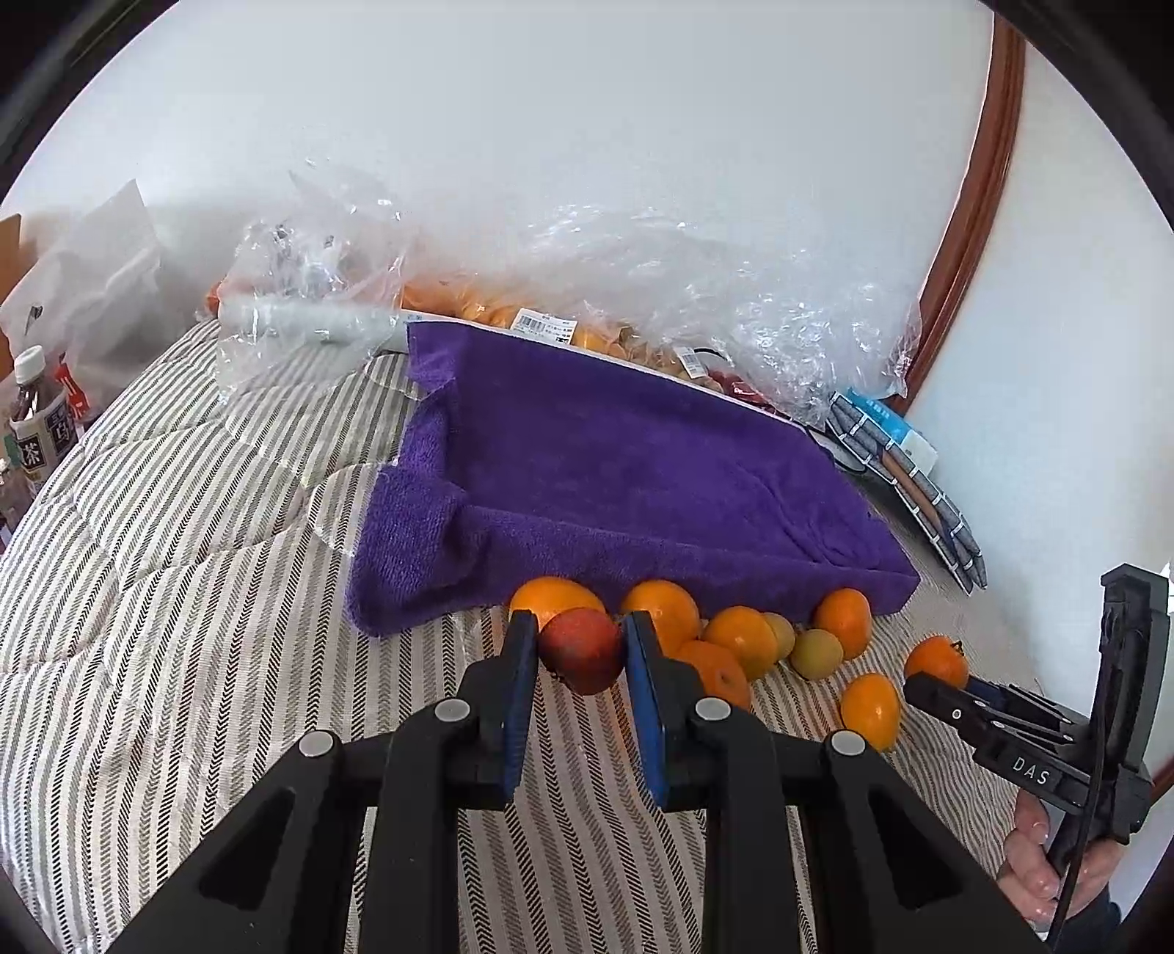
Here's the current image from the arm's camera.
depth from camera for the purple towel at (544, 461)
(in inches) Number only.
10.2
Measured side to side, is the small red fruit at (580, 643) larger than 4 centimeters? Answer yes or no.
no
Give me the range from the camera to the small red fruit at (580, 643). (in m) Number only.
0.107
